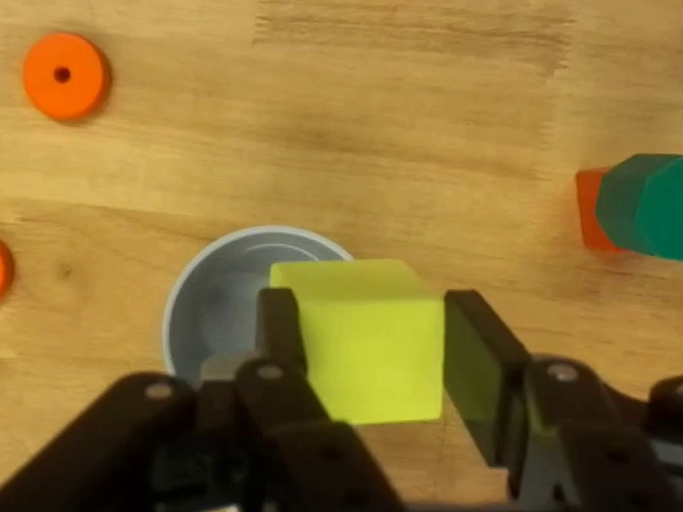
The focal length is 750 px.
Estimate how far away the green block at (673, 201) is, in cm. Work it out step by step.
Physical size ≈ 3.6 cm
Edges: (664, 258), (681, 155)
Apparent size = √((681 - 664)² + (258 - 155)²) = 104 px
Distance = focal length × physical size / apparent size = 750 × 3.6 / 104 = 26.0 cm
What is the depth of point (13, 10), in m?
0.332
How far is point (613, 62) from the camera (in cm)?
32.1
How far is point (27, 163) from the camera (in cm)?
34.0
